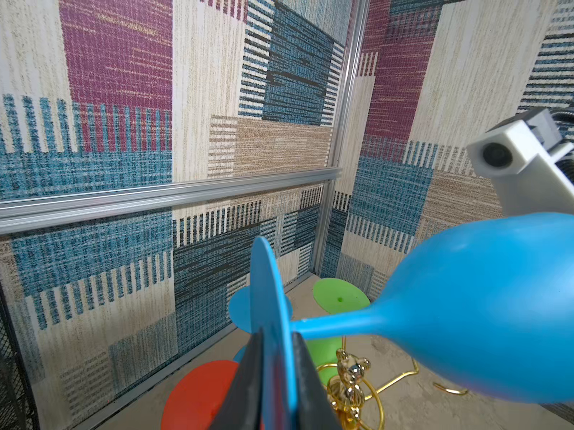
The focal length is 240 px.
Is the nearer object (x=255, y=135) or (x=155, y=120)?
(x=155, y=120)

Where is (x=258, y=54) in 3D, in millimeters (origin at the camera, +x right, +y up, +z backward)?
(-59, 310, -485)

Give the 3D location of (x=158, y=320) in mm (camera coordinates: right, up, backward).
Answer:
(-275, -210, -507)

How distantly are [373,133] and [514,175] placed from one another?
60.0cm

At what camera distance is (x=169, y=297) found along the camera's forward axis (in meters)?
0.513

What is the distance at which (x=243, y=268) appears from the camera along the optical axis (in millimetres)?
673

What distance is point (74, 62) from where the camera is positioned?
28.2cm

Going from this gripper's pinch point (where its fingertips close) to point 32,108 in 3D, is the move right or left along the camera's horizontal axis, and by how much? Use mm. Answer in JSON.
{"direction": "left", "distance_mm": 298}

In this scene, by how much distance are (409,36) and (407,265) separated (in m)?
0.752

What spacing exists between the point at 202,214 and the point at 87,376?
335 millimetres

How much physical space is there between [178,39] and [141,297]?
436 millimetres

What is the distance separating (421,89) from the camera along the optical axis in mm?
651

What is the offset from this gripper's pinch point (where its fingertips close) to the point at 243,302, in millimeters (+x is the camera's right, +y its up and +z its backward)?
(-47, -48, -192)

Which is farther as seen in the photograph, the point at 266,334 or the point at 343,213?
the point at 343,213

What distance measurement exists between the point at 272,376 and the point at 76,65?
400mm

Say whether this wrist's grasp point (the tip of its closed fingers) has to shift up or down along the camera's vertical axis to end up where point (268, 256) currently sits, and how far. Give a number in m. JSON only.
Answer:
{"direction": "up", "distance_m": 0.032}

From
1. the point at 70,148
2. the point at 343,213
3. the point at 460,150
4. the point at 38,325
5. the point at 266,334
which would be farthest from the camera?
the point at 343,213

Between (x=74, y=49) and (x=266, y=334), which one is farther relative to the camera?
(x=74, y=49)

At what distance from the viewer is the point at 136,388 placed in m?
0.488

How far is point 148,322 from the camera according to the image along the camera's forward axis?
0.492 metres

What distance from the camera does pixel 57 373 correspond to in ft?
1.264

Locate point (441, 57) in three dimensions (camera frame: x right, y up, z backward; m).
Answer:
(0.386, 0.370, -0.610)

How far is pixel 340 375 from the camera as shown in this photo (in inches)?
8.24

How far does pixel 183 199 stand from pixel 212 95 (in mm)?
191

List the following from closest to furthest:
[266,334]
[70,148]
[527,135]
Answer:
[266,334] < [527,135] < [70,148]

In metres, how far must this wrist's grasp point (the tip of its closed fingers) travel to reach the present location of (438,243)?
0.090

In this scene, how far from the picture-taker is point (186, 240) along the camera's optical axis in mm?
505
